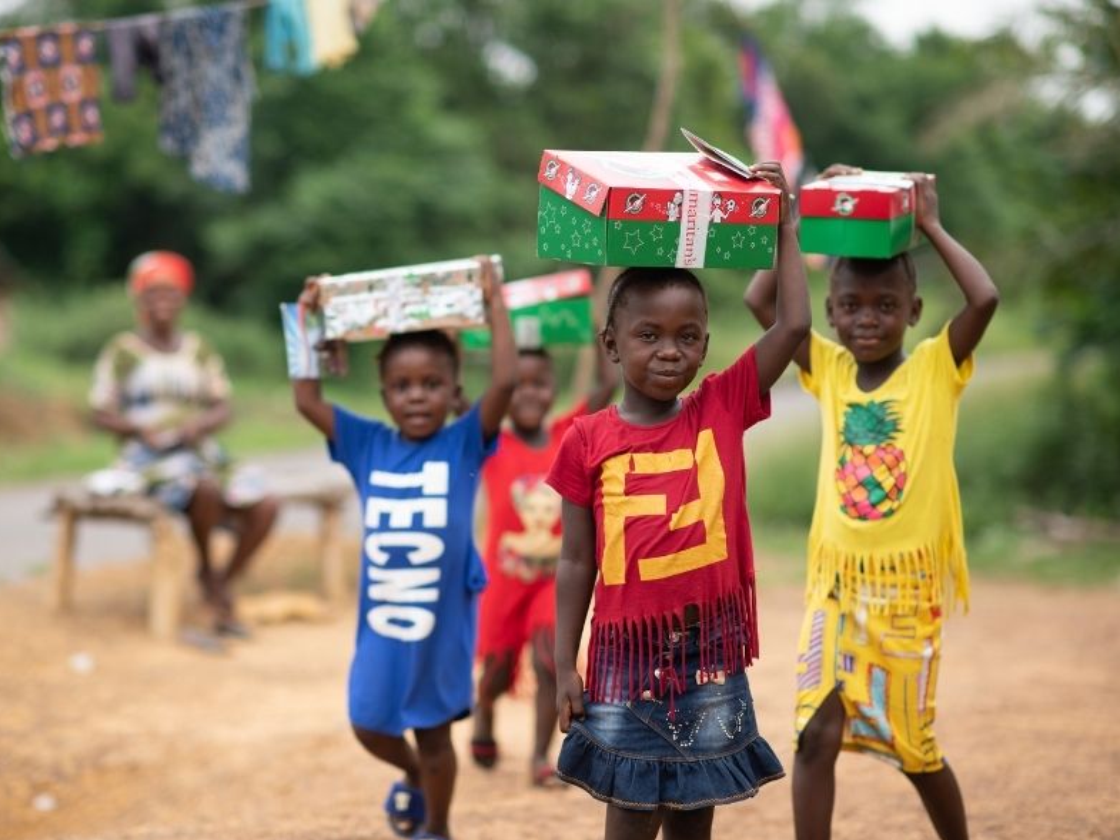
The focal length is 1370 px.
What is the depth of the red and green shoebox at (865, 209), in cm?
359.8
